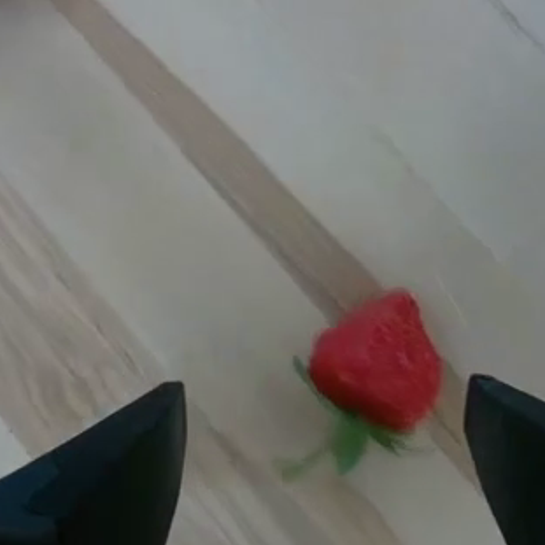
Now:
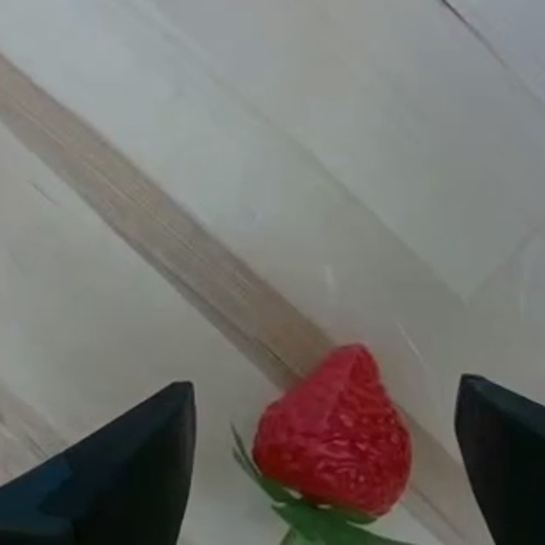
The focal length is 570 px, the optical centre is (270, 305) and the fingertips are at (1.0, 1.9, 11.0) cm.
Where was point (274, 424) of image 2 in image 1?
[326, 344]
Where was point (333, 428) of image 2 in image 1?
[375, 351]
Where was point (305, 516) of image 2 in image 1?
[344, 424]
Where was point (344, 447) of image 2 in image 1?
[382, 368]
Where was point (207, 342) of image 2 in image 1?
[276, 281]
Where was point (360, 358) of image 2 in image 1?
[403, 301]
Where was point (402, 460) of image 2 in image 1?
[430, 384]
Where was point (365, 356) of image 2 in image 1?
[408, 299]
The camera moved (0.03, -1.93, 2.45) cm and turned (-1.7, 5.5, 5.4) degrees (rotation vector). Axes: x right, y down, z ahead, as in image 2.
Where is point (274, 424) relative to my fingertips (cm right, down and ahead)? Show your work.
Same point in image 1: (326, 344)
Lens distortion: small
Without the rotation = (326, 344) rotated by (1.7, -5.5, -5.4) degrees = (274, 324)
Parallax in y = 324 - 424 = -100 px
Pixels from centre = 324 - 305 = 19 px
Depth = (focal length × move down - pixels from centre × move ahead) / parallax = (570 × (-1.93) - 19 × 2.45) / (-100) = (-1100.1 - 46.55) / (-100) = -1146.65 / (-100) = 11.5 cm
Right of the camera = (x - centre x) × depth / focal length = (274 - 270) × 11.5 / 570 = 0.1 cm
Down from the camera = (y - centre y) × depth / focal length = (424 - 305) × 11.5 / 570 = 2.4 cm
From the fingertips = (right, down, depth) - fingertips = (0.1, 2.4, 11.5) - (1.0, 1.9, 11.0) = (-0.9, 0.5, 0.5) cm
Is that point where the fingertips would close? yes
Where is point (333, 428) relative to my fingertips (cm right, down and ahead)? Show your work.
Same point in image 1: (375, 351)
Lens distortion: small
Without the rotation = (375, 351) rotated by (1.7, -5.5, -5.4) degrees = (322, 326)
Parallax in y = 326 - 428 = -102 px
Pixels from centre = 326 - 305 = 21 px
Depth = (focal length × move down - pixels from centre × move ahead) / parallax = (570 × (-1.93) - 21 × 2.45) / (-102) = (-1100.1 - 51.45) / (-102) = -1151.55 / (-102) = 11.3 cm
Right of the camera = (x - centre x) × depth / focal length = (333 - 270) × 11.3 / 570 = 1.2 cm
Down from the camera = (y - centre y) × depth / focal length = (428 - 305) × 11.3 / 570 = 2.4 cm
From the fingertips = (right, down, depth) - fingertips = (1.2, 2.4, 11.3) - (1.0, 1.9, 11.0) = (0.2, 0.5, 0.3) cm
Is that point where the fingertips would close? yes
